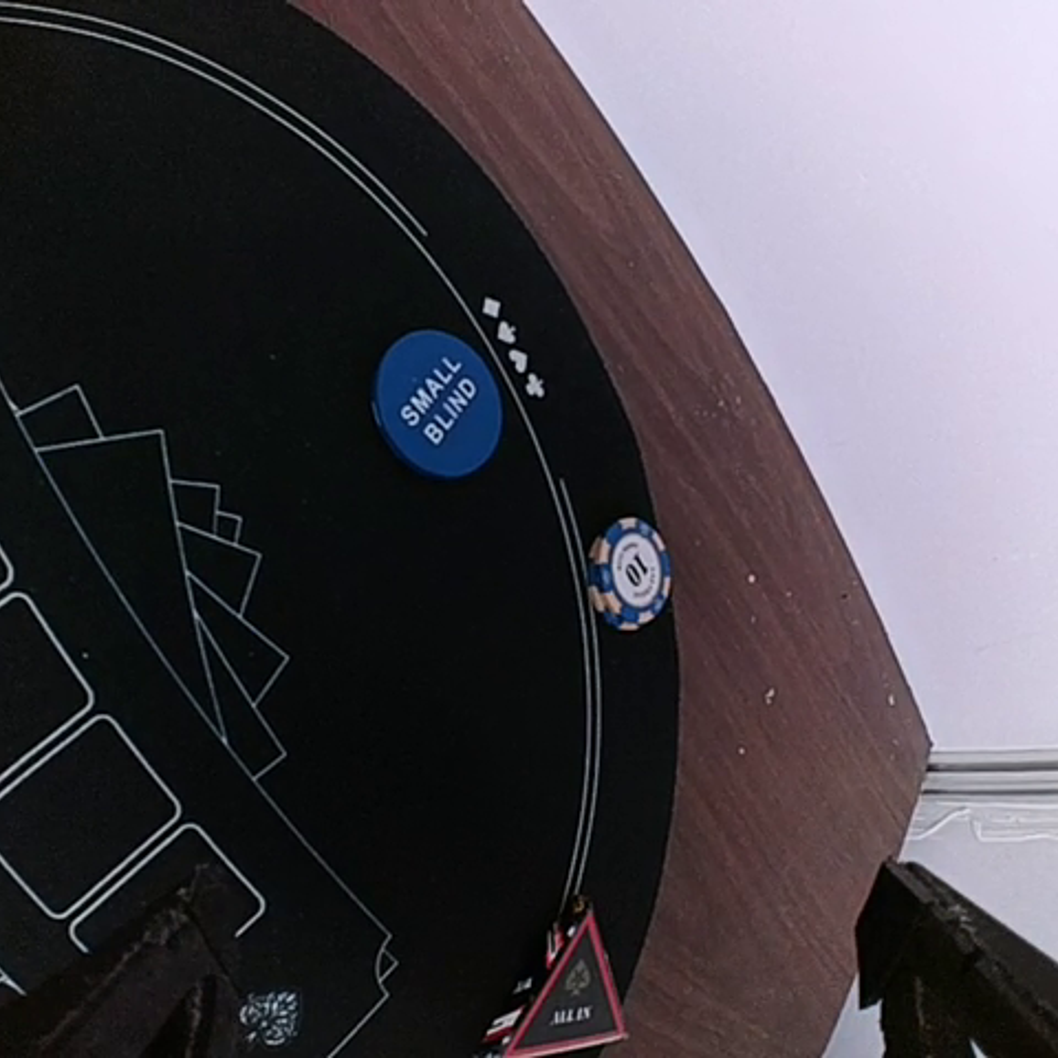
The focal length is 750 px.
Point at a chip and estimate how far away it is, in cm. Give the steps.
Pixel: (629, 574)
Endpoints: (630, 519), (630, 629)
Size in the image = 629 - 519 = 110 px
Actual size ≈ 4.2 cm
Depth = focal length * actual size / size in the image = 750 * 4.2 / 110 = 28.6 cm
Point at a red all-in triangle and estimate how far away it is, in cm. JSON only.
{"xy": [574, 1015], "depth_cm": 22.2}
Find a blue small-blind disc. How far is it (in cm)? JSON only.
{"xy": [437, 406], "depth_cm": 23.3}
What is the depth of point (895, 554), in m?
0.429
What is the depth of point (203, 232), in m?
0.189
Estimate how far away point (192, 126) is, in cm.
18.9
